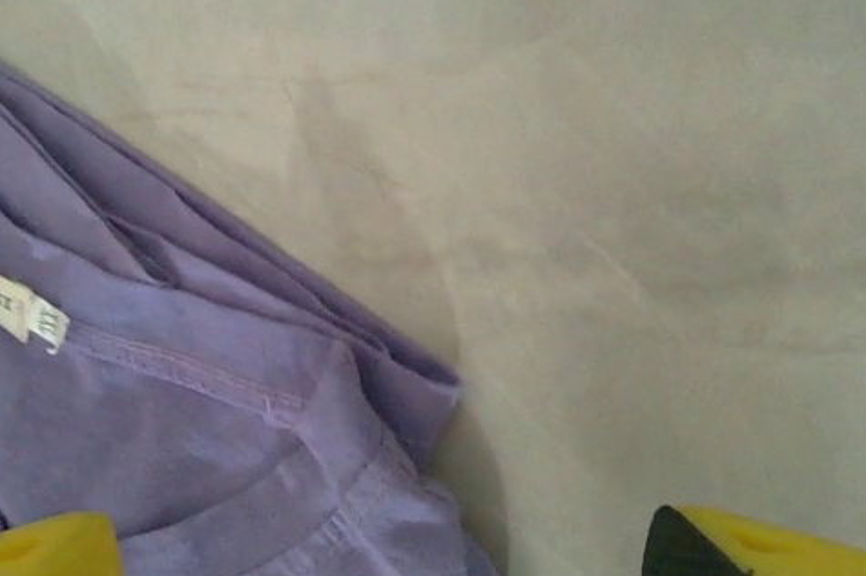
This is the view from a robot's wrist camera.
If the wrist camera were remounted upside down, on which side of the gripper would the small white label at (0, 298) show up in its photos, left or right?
right

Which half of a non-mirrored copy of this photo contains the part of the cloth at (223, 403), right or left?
left

